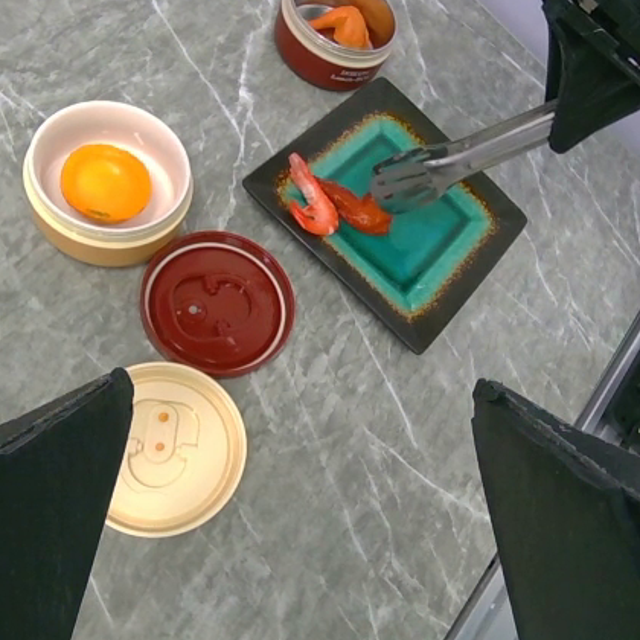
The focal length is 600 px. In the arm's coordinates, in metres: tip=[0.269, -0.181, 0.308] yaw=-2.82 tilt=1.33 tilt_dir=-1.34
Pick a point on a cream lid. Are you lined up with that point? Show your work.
Cream lid: pixel (174, 448)
Spot straight below the gripper: (173, 514)
Error right in the picture ~ -0.004 m
Error up in the picture ~ 0.045 m
Picture right, in the arm's axes = (cos(yaw), sin(yaw)) = (cos(-2.82), sin(-2.82)) = (-0.949, -0.316)
Picture up, in the arm's axes = (-sin(yaw), cos(yaw)) = (0.316, -0.949)
Move = error right * picture right + error up * picture up = -0.004 * (-0.949, -0.316) + 0.045 * (0.316, -0.949) = (0.018, -0.041) m
New position = tip + move = (0.269, -0.181) + (0.018, -0.041) = (0.287, -0.222) m
Length of the move = sqrt(0.018**2 + (-0.041)**2) = 0.045 m
Lined up (within 0.02 m)? 0.045 >= 0.02, so no
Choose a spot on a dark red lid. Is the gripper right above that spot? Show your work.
Dark red lid: pixel (217, 300)
Spot straight below the gripper: (173, 514)
Error right in the picture ~ 0.016 m
Error up in the picture ~ 0.161 m
Picture right, in the arm's axes = (cos(yaw), sin(yaw)) = (cos(-2.82), sin(-2.82)) = (-0.949, -0.316)
Picture up, in the arm's axes = (-sin(yaw), cos(yaw)) = (0.316, -0.949)
Move = error right * picture right + error up * picture up = 0.016 * (-0.949, -0.316) + 0.161 * (0.316, -0.949) = (0.036, -0.158) m
New position = tip + move = (0.269, -0.181) + (0.036, -0.158) = (0.305, -0.339) m
Length of the move = sqrt(0.036**2 + (-0.158)**2) = 0.162 m
Lined up (within 0.02 m)? 0.162 >= 0.02, so no
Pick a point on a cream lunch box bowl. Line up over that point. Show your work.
Cream lunch box bowl: pixel (44, 209)
Spot straight below the gripper: (173, 514)
Error right in the picture ~ -0.111 m
Error up in the picture ~ 0.188 m
Picture right, in the arm's axes = (cos(yaw), sin(yaw)) = (cos(-2.82), sin(-2.82)) = (-0.949, -0.316)
Picture up, in the arm's axes = (-sin(yaw), cos(yaw)) = (0.316, -0.949)
Move = error right * picture right + error up * picture up = -0.111 * (-0.949, -0.316) + 0.188 * (0.316, -0.949) = (0.165, -0.143) m
New position = tip + move = (0.269, -0.181) + (0.165, -0.143) = (0.434, -0.324) m
Length of the move = sqrt(0.165**2 + (-0.143)**2) = 0.218 m
Lined up already (within 0.02 m)? 0.218 >= 0.02, so no
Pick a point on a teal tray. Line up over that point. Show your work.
Teal tray: pixel (441, 255)
Spot straight below the gripper: (173, 514)
Error right in the picture ~ 0.216 m
Error up in the picture ~ 0.240 m
Picture right, in the arm's axes = (cos(yaw), sin(yaw)) = (cos(-2.82), sin(-2.82)) = (-0.949, -0.316)
Picture up, in the arm's axes = (-sin(yaw), cos(yaw)) = (0.316, -0.949)
Move = error right * picture right + error up * picture up = 0.216 * (-0.949, -0.316) + 0.240 * (0.316, -0.949) = (-0.129, -0.296) m
New position = tip + move = (0.269, -0.181) + (-0.129, -0.296) = (0.140, -0.477) m
Length of the move = sqrt((-0.129)**2 + (-0.296)**2) = 0.323 m
Lined up already (within 0.02 m)? 0.323 >= 0.02, so no
